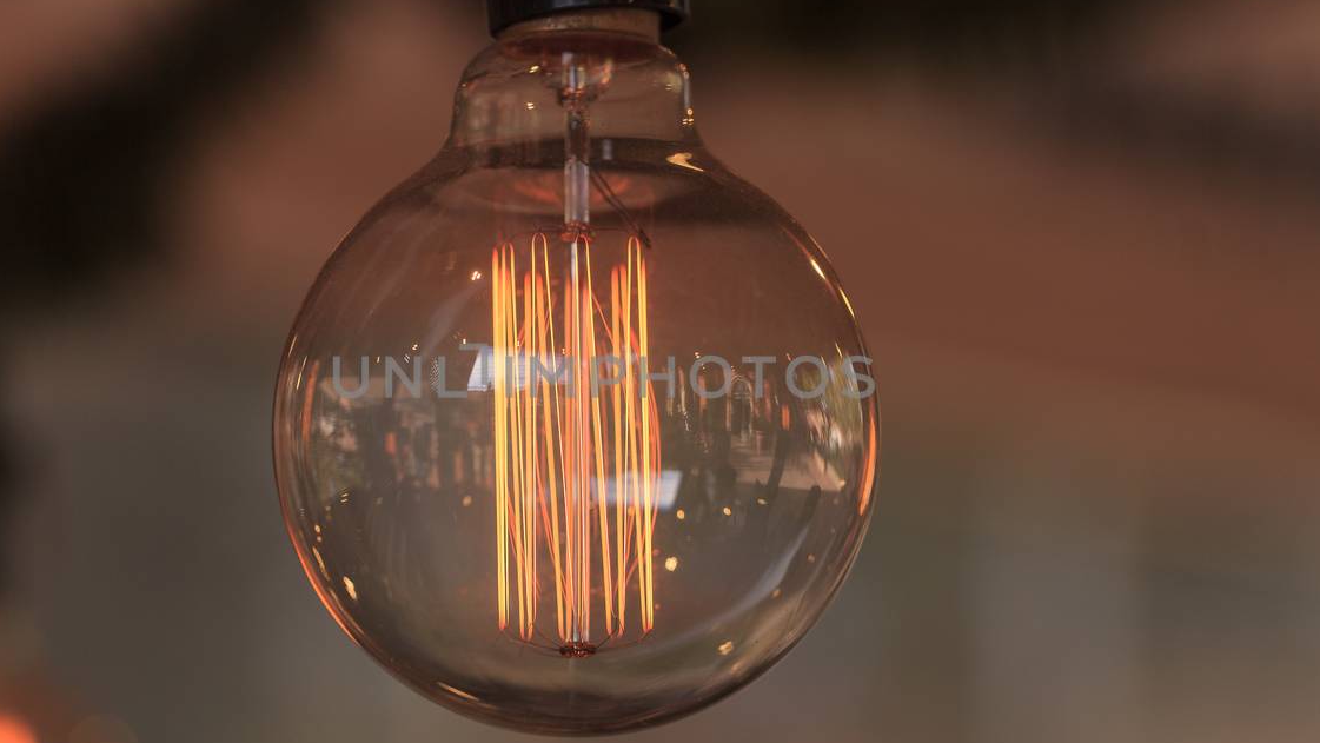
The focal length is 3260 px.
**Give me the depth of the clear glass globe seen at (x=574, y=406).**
478 millimetres

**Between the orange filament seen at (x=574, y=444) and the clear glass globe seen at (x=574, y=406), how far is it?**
6 millimetres

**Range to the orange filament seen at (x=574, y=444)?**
479 millimetres

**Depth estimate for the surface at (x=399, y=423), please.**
479 millimetres

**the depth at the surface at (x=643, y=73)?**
494 millimetres

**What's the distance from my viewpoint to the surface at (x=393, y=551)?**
480 millimetres

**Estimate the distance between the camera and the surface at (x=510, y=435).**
480 millimetres

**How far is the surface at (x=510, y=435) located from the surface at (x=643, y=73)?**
59 millimetres

